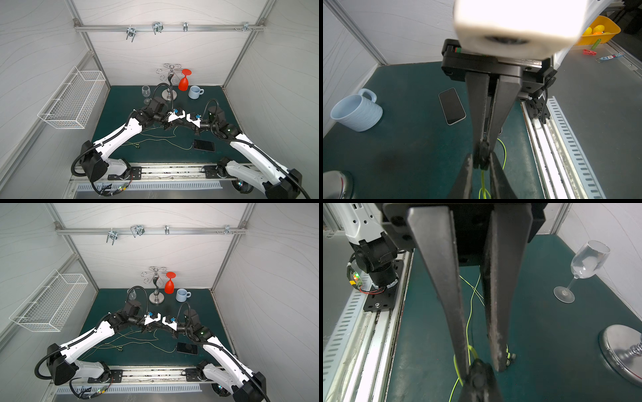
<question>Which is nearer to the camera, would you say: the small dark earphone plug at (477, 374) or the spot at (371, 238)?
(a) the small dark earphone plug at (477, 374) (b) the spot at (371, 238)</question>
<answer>a</answer>
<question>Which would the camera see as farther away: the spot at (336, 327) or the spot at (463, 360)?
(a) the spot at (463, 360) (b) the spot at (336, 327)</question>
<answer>b</answer>
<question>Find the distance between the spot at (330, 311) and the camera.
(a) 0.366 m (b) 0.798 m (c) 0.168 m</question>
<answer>a</answer>
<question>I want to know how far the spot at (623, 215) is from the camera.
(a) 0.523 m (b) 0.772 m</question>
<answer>a</answer>
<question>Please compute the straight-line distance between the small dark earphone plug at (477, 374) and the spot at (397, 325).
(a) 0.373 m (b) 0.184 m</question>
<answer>a</answer>
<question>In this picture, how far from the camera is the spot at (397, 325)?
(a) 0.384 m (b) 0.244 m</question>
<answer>a</answer>
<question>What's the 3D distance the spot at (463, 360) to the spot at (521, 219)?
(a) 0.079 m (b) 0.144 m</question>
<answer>a</answer>
